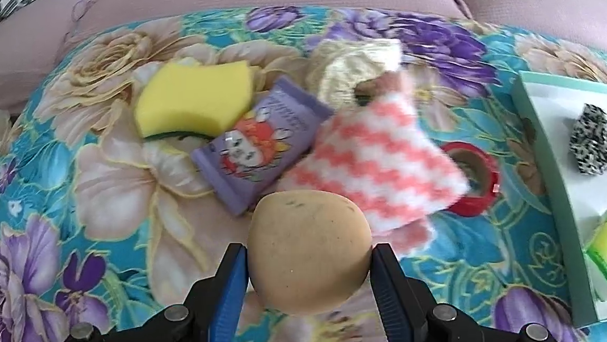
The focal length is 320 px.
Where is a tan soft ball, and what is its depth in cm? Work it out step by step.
Pixel: (311, 251)
Opposite edges: (309, 189), (309, 315)
Size in pixels = 315 - 189 = 126 px
Actual size ≈ 4.7 cm
Distance = focal length * actual size / size in pixels = 320 * 4.7 / 126 = 11.9 cm
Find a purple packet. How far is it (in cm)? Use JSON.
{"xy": [263, 144], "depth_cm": 22.8}
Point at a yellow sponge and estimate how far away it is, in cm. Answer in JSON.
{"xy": [195, 100], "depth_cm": 24.6}
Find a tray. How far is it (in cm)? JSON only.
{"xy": [550, 123], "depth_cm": 24.4}
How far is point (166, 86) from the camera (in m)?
0.257
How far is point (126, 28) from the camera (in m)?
0.400
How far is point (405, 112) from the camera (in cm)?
17.0
